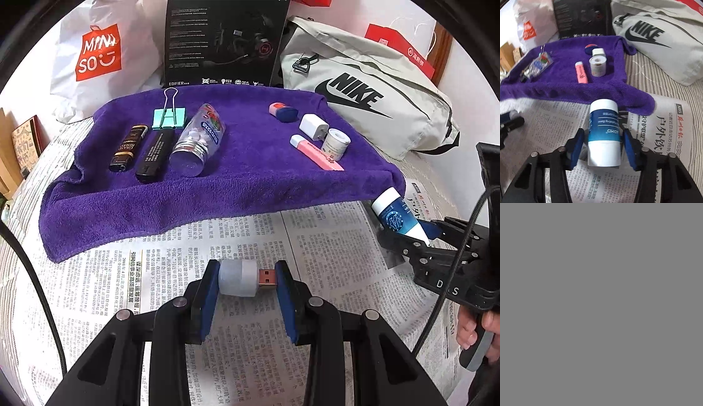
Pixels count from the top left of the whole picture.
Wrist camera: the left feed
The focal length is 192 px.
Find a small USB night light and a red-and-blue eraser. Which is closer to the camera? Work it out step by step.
Small USB night light: at (239, 278), depth ≈ 10.4 cm
Red-and-blue eraser: at (282, 111), depth ≈ 23.7 cm
Comparison: 10.4 < 23.7
Closer: small USB night light
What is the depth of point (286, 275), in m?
0.100
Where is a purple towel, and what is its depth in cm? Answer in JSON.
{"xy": [249, 181], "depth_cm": 12.8}
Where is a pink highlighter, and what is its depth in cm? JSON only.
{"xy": [315, 153], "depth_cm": 19.7}
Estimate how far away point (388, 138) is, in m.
0.255
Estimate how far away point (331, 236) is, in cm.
15.6
